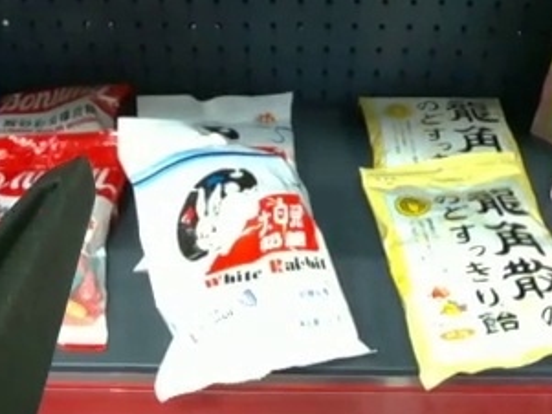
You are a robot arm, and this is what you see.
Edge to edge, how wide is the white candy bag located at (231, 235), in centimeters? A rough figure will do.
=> 11
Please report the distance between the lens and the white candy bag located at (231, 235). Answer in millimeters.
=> 357
